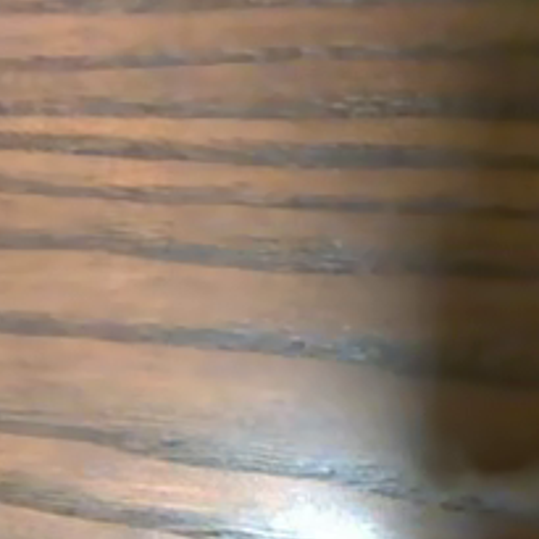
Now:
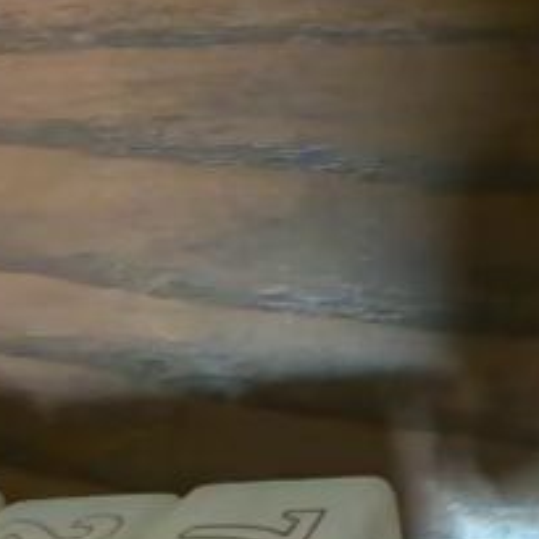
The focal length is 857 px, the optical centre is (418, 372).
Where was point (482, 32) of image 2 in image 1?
out of view
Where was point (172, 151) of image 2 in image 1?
[475, 373]
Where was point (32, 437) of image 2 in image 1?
out of view
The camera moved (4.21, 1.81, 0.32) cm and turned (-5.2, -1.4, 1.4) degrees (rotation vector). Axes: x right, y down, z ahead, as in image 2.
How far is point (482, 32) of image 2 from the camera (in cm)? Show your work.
Same point in image 1: out of view, so can't triangulate
Estimated depth ~ 9.9 cm
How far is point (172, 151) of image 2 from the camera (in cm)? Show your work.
Same point in image 1: (475, 373)
Lens distortion: small
Corrected for the turn = (475, 373) rotated by (5.2, 1.4, -1.4) degrees = (495, 293)
Disparity in x = 495 - 172 = 323 px
Pixels from centre = 495 - 418 = 77 px
Depth = (focal length * move right - pixels from centre * move ahead) / disparity = (857 * 4.21 - 77 * 0.32) / 323 = (3607.97 - 24.64) / 323 = 3583.33 / 323 = 11.1 cm
